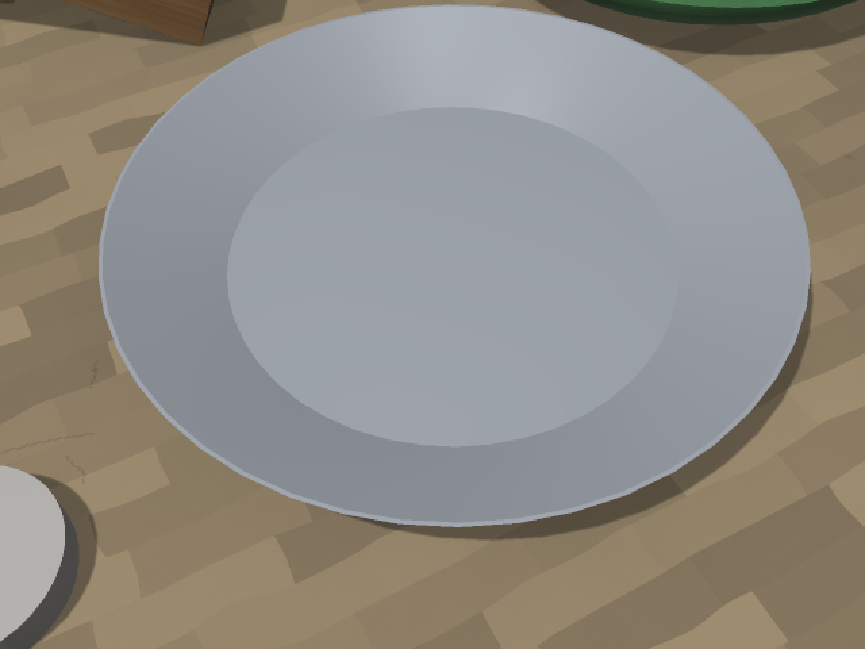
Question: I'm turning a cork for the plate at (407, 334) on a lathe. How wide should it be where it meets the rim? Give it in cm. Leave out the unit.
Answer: 22.6

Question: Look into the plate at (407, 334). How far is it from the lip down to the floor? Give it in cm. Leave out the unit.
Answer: 2.3

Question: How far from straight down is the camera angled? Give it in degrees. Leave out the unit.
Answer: 38

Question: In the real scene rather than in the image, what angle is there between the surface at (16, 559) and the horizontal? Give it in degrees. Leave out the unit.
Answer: 0

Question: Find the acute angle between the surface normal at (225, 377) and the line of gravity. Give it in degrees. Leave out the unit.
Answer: 33

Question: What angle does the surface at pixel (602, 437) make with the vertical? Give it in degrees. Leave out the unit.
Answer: 57

